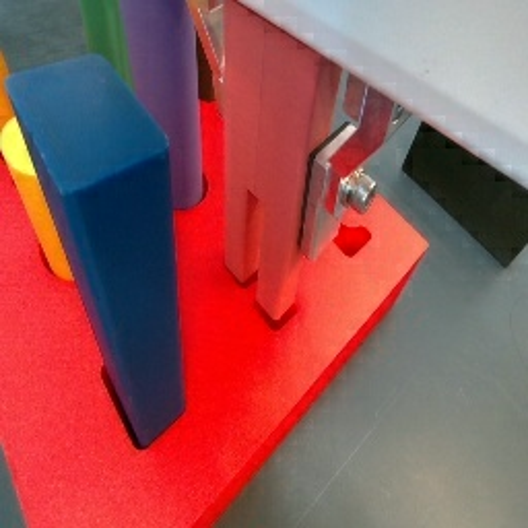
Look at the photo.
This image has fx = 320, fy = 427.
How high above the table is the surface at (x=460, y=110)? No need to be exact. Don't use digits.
sixteen centimetres
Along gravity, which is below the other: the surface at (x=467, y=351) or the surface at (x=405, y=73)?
the surface at (x=467, y=351)
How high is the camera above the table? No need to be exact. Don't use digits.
nineteen centimetres
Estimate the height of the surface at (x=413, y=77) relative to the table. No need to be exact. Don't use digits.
sixteen centimetres
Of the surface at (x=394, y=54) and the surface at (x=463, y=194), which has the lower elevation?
the surface at (x=463, y=194)
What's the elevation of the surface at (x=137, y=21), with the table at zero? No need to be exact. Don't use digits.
thirteen centimetres
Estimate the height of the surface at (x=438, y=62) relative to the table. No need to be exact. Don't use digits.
seventeen centimetres
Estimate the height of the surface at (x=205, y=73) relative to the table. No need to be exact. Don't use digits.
seven centimetres
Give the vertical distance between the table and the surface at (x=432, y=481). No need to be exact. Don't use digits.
zero centimetres
